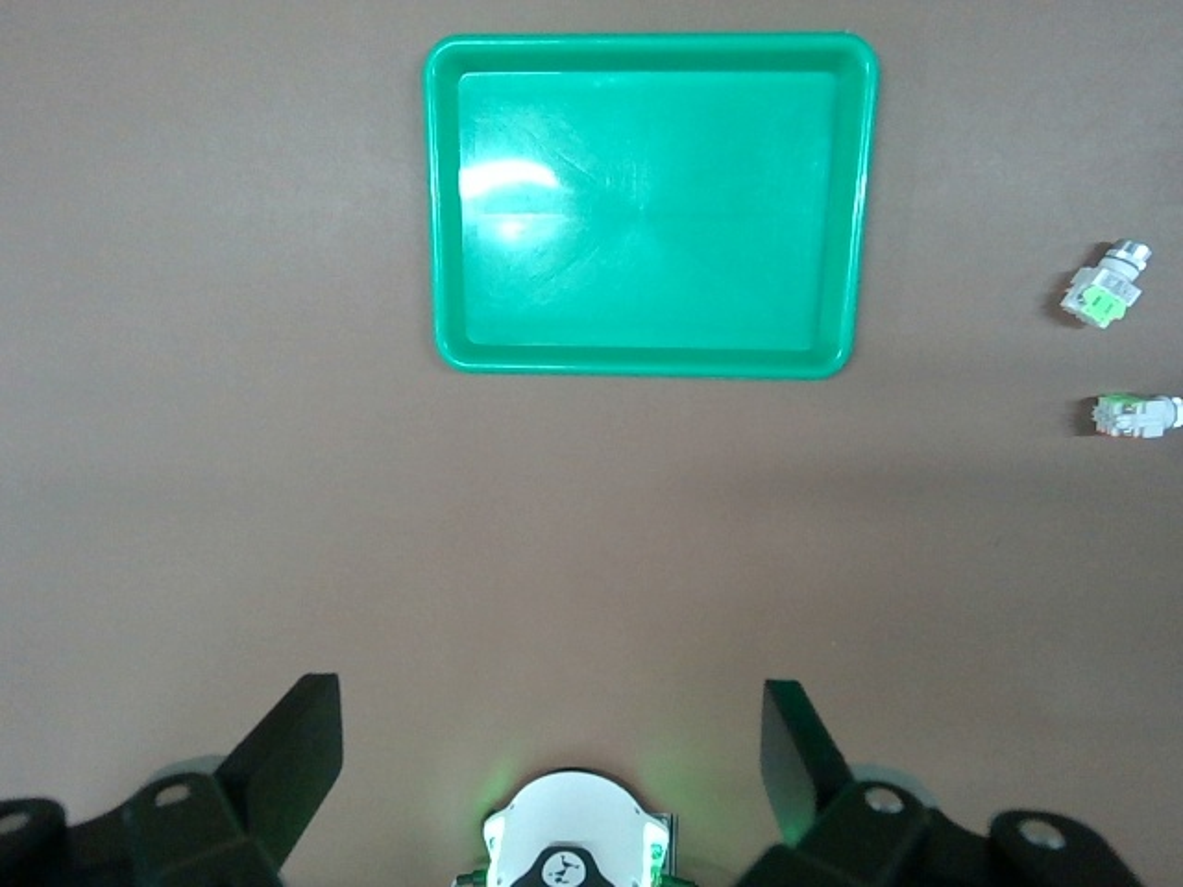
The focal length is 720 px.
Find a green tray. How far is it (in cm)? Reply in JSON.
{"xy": [647, 198], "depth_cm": 57.3}
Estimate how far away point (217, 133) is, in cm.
57.7
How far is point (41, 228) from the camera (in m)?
0.605
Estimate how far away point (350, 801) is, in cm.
74.6
